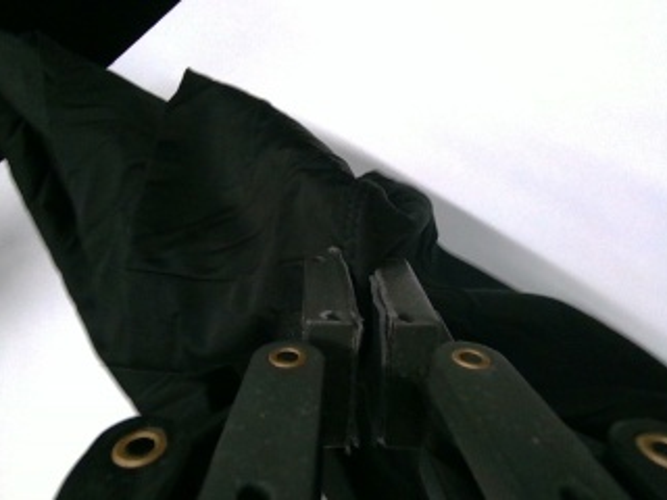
fabric position in the image	209,228
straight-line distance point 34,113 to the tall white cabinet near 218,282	Not in this picture.
